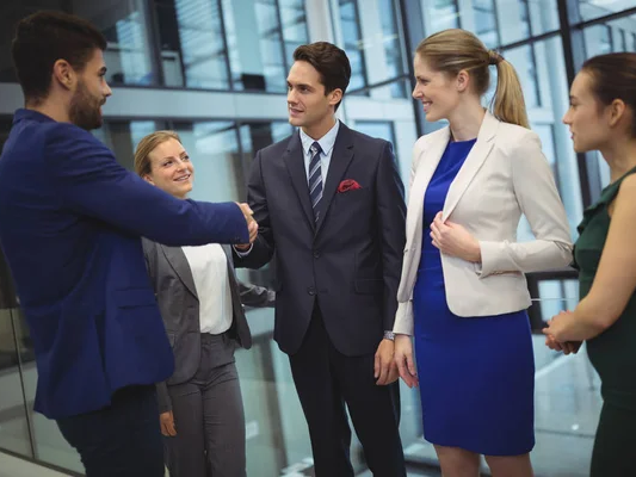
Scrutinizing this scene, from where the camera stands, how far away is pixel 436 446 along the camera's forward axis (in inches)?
70.1

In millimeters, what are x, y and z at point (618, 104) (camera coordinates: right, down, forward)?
(641, -286, 1345)

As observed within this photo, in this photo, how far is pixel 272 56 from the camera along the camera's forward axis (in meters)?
11.9

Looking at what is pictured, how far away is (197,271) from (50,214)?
2.73 ft

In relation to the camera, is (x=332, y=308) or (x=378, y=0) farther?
(x=378, y=0)

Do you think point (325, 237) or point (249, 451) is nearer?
point (325, 237)

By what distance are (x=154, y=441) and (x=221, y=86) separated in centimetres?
1010

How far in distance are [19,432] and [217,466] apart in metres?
2.26

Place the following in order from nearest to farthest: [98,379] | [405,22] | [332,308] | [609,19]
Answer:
[98,379] → [332,308] → [609,19] → [405,22]

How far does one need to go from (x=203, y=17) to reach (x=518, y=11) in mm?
5214

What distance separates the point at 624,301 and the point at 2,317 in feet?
12.6

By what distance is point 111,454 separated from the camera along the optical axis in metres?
1.48

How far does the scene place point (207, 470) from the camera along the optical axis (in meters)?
2.21

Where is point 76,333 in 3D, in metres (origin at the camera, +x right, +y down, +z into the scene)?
(-0.55, 0.21, 1.45)

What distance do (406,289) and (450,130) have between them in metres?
0.47

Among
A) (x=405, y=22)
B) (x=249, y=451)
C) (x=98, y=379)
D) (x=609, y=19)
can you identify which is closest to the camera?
(x=98, y=379)

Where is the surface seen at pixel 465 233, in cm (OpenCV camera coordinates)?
(37, -1, 160)

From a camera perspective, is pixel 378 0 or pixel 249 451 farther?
pixel 378 0

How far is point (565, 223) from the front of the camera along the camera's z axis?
160 centimetres

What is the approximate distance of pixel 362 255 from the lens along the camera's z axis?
1922 mm

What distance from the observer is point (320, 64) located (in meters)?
2.02

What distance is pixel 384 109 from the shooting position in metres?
10.1

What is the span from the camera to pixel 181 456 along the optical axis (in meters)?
2.16
